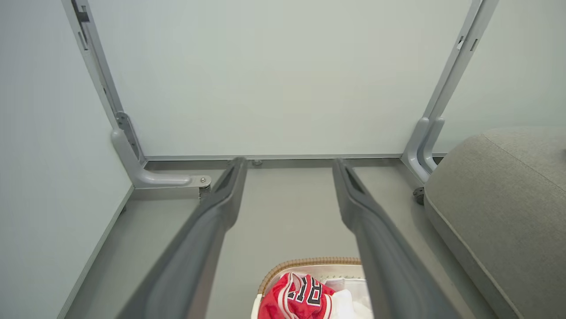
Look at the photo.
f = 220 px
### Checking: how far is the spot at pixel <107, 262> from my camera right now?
51 cm

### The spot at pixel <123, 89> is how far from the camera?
57 cm

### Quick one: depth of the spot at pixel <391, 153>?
83 cm

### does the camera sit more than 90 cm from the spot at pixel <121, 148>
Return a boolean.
False

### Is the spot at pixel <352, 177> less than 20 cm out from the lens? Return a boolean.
True

